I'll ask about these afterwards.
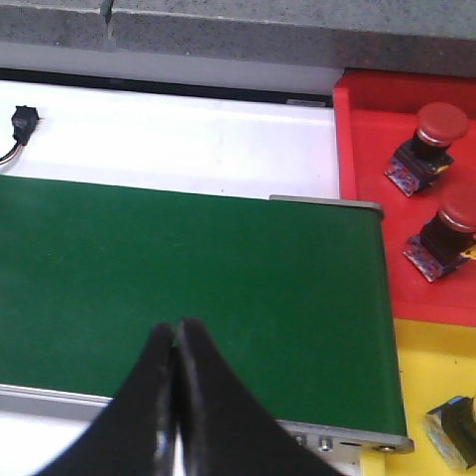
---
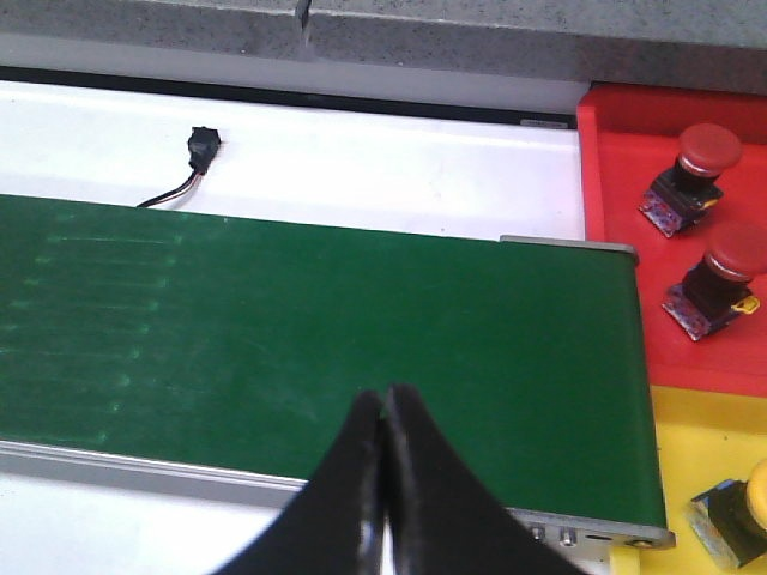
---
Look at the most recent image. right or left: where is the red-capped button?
right

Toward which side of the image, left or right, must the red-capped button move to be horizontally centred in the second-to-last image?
left

